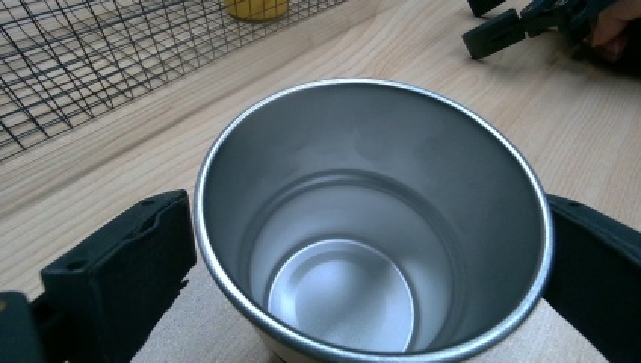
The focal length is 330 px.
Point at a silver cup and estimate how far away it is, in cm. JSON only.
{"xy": [372, 223], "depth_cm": 13.9}
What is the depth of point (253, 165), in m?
0.098
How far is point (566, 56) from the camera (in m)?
0.283
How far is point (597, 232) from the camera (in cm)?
6.3
